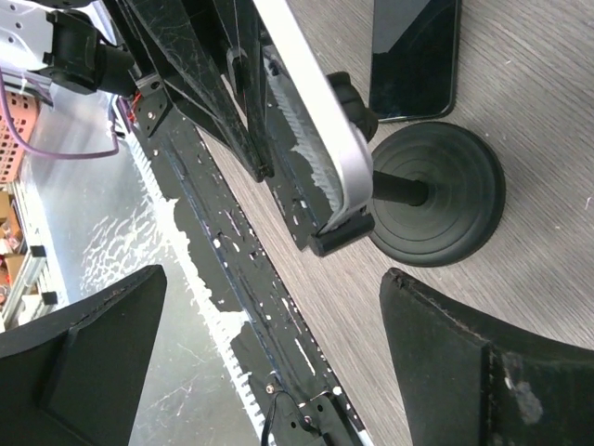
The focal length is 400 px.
end effector tip to the phone seen at column 417, row 23 distance: 273 millimetres
fingertip approach offset of the stand seen at column 439, row 195: 131 millimetres
lateral move to align with the stand seen at column 439, row 195: 126 millimetres right
